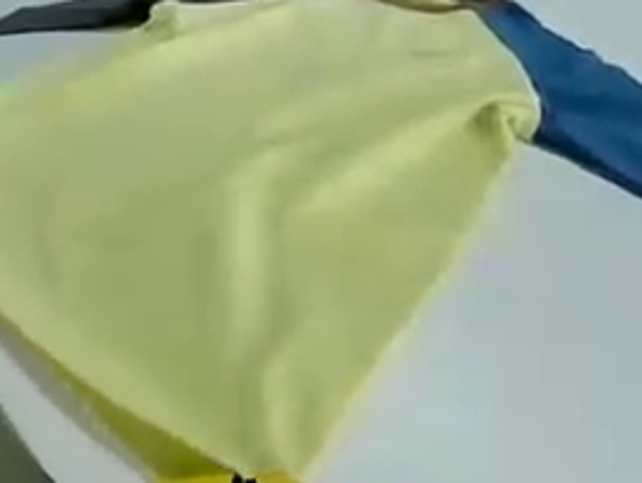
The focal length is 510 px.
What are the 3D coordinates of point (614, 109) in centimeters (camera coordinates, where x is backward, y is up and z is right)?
(-27.2, 7.8, 18.4)

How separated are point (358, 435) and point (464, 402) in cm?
3.5

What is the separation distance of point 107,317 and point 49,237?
6.1cm

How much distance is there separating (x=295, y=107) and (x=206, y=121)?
49 mm

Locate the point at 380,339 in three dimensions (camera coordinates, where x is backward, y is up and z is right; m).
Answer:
(-0.168, -0.032, 0.020)

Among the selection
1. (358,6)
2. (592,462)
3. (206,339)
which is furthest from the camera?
(358,6)

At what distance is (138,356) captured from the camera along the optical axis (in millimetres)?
164

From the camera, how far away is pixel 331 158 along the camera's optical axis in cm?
23.6

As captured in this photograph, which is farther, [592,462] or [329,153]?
[329,153]

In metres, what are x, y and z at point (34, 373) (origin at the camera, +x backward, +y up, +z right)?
(-0.162, -0.050, -0.103)

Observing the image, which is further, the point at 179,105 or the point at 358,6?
the point at 358,6

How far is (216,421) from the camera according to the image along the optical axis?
0.148m

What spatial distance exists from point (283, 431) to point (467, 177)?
0.140m

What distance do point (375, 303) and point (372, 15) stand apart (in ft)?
0.922

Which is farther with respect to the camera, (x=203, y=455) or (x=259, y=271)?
(x=259, y=271)

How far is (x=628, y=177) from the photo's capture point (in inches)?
8.87

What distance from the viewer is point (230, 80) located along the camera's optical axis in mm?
303

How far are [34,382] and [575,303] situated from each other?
201 millimetres

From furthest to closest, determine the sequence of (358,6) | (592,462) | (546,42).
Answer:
1. (358,6)
2. (546,42)
3. (592,462)

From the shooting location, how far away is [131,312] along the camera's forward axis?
0.176 metres

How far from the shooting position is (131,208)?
0.217 metres

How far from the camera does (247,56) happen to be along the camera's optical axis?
0.328m

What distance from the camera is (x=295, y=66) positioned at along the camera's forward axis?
0.312 metres
